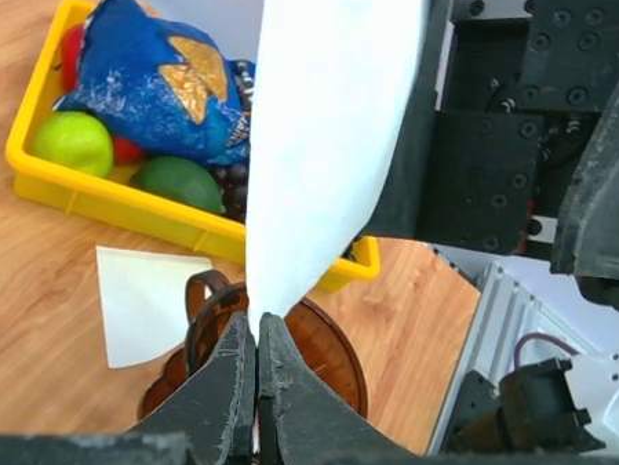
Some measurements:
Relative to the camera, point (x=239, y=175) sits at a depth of 60 cm.
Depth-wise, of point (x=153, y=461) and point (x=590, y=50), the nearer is point (x=153, y=461).
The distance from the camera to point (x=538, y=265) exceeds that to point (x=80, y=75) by 33 cm.
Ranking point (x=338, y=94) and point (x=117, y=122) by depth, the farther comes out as point (x=117, y=122).
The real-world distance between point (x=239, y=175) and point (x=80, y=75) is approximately 18 cm.
